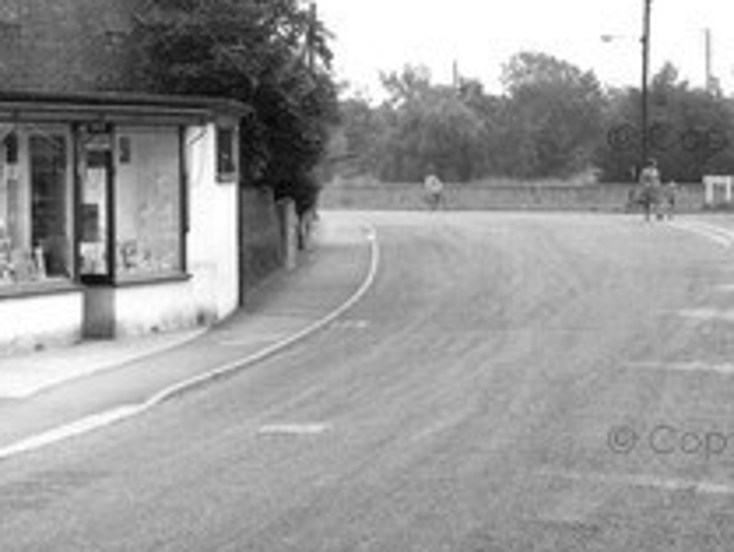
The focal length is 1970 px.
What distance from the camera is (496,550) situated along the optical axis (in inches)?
465

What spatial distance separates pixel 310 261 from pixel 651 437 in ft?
76.7

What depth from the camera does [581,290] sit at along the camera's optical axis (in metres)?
33.0

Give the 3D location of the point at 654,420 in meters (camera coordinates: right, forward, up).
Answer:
(2.64, 18.17, -1.31)

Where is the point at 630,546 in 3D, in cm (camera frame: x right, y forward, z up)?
(160, 1209, -163)

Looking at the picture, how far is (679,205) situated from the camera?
68.1 m

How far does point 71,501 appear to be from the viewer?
45.0 ft

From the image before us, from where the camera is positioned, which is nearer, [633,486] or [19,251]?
[633,486]

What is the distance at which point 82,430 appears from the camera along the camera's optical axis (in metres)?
17.6

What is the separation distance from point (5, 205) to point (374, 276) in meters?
12.6

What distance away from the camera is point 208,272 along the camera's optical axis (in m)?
28.5

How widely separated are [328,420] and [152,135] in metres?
10.1

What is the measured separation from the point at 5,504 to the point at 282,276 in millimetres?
22881

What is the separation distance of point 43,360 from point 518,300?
10.2 m

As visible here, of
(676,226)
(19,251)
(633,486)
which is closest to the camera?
(633,486)

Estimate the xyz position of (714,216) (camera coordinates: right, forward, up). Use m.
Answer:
(11.00, 62.27, 1.90)

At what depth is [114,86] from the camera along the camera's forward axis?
32816 mm

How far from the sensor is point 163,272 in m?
27.3

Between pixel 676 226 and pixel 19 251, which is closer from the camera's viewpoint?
pixel 19 251

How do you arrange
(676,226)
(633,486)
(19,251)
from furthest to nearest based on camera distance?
(676,226)
(19,251)
(633,486)

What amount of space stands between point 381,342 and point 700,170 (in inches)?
2180

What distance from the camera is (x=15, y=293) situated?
24140 mm
